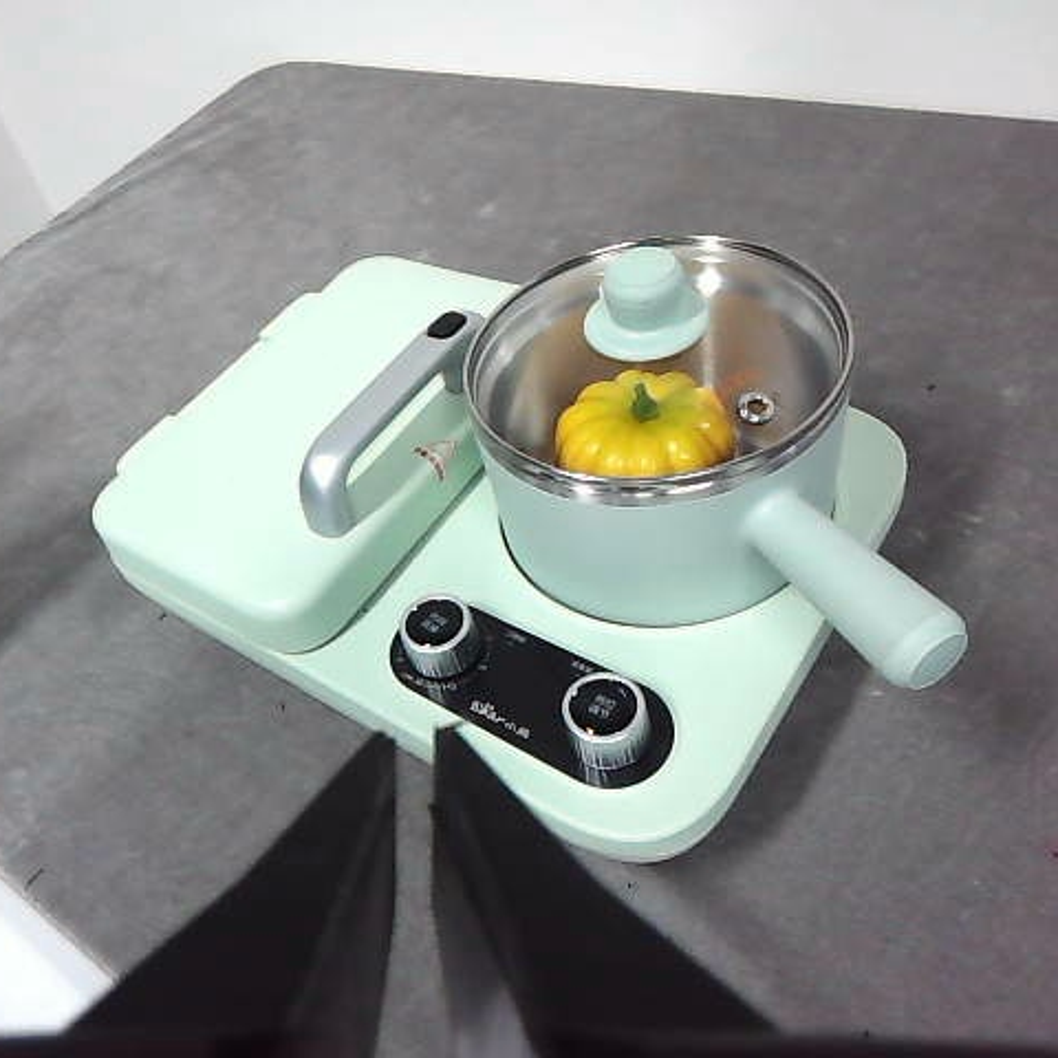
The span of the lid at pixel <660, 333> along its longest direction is 15.4 cm.
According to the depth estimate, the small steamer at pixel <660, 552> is 39.4 cm from the camera.
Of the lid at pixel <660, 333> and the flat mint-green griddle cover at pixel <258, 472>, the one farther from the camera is the flat mint-green griddle cover.
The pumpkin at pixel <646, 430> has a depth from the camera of 43.9 cm.
